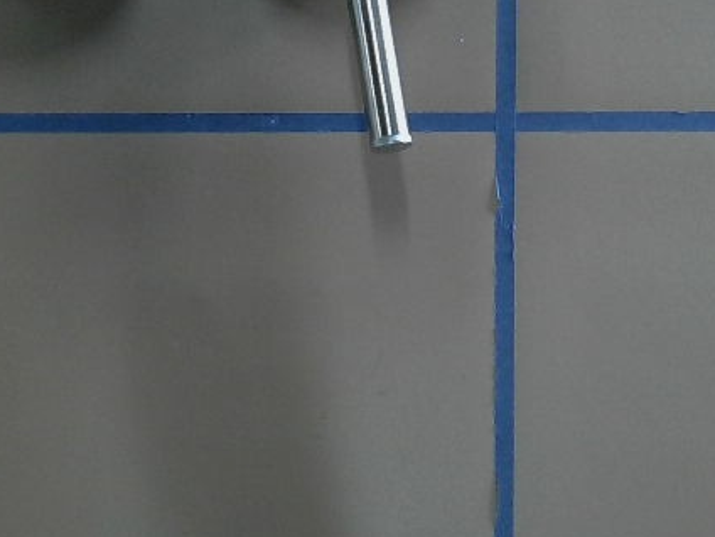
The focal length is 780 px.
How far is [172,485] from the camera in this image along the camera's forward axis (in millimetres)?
408

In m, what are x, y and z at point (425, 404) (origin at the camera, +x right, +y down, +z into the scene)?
(0.035, 0.069, 0.400)

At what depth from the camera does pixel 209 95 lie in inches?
15.57

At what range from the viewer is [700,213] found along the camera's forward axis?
0.388m

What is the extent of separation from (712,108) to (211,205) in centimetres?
25.8

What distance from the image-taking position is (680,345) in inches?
15.44

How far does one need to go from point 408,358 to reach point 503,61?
0.158 metres

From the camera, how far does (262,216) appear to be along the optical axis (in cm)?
39.8

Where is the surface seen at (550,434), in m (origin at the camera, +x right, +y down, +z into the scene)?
(0.098, 0.084, 0.398)

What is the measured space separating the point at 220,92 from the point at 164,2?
0.175ft

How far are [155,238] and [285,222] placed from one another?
6.7cm

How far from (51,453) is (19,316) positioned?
0.072m

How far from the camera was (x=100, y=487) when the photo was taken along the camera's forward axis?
0.410 metres

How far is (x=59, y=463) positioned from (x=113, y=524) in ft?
0.137

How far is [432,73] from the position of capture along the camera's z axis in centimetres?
38.9

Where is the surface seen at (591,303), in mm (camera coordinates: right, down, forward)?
(119, 18, 393)

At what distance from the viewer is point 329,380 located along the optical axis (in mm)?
402

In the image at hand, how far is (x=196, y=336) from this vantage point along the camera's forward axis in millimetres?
403
